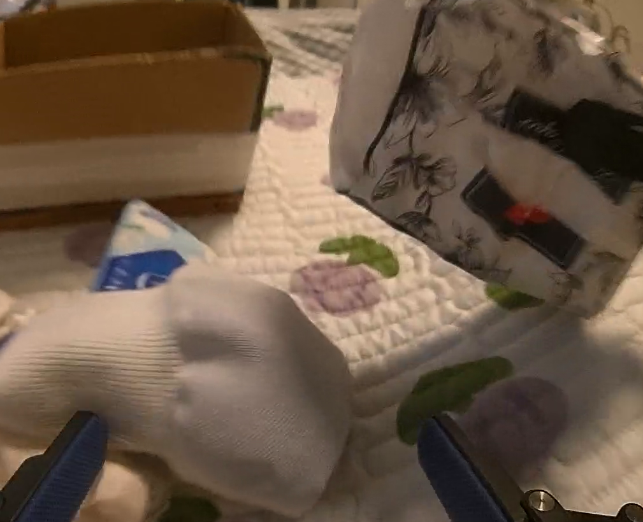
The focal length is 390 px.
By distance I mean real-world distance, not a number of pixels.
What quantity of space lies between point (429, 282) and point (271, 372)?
4.86 inches

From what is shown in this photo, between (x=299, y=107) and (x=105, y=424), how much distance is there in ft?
1.22

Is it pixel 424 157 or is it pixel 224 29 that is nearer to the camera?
pixel 424 157

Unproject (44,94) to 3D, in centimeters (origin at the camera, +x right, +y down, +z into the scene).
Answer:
(-13.8, -9.4, 15.5)

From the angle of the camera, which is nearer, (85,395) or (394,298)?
(85,395)

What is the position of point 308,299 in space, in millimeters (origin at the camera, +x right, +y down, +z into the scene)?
(-7, 21, 213)

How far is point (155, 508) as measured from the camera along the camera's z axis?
4.50 inches

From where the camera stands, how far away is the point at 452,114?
0.11 metres

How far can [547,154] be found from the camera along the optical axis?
10.6 cm

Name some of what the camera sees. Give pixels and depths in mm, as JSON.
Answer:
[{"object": "blue-and-white tissue pack", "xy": [150, 255], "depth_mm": 171}, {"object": "open cardboard box", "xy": [86, 102], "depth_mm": 169}]

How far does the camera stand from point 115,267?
154 millimetres

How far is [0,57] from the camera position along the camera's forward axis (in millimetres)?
228

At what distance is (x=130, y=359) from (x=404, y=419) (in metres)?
0.11

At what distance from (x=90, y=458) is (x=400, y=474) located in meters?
0.11

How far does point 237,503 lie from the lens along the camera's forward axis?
13.1 centimetres

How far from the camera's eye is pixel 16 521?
4.5 centimetres

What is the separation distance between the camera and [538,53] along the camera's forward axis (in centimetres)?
9.5

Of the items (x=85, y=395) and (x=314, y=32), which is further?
(x=314, y=32)
